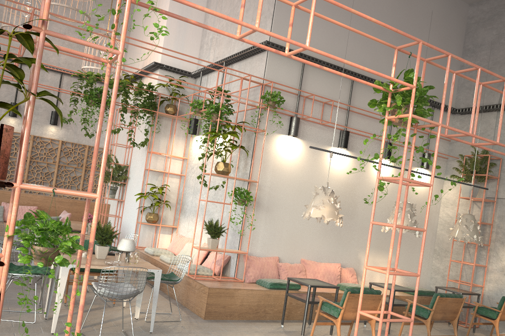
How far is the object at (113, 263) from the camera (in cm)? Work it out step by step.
Opposite edges: (104, 263), (121, 263)
Real size ≈ 20.5 cm
Apparent size = 121 - 104 = 17 px
Focal length ≈ 490 px
Depth = focal length * real size / apparent size = 490 * 20.5 / 17 = 590.9 cm
